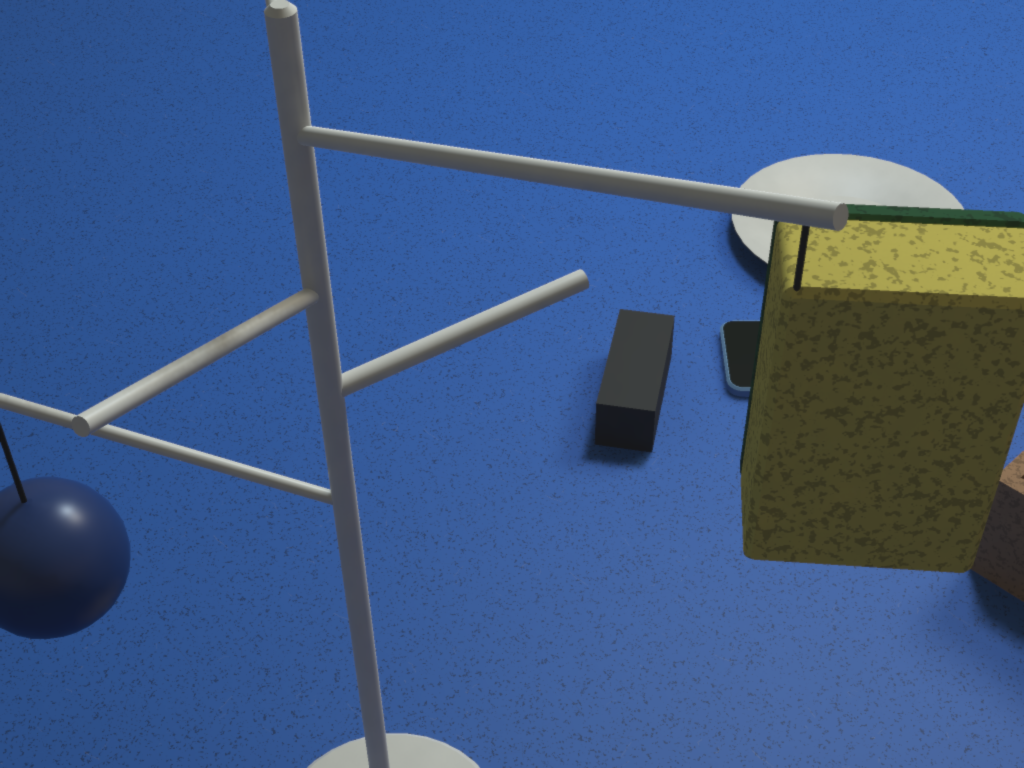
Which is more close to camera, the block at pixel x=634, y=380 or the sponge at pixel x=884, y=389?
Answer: The closer one is the sponge.
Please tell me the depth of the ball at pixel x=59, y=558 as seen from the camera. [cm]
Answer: Looks like 56.4 centimeters.
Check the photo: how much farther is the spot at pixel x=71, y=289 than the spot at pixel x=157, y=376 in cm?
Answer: Close to 65.3 centimeters.
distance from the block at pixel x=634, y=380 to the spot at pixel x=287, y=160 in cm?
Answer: 50.2 centimeters or so.
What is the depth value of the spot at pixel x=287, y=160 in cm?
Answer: I'd estimate 44.5 centimeters.
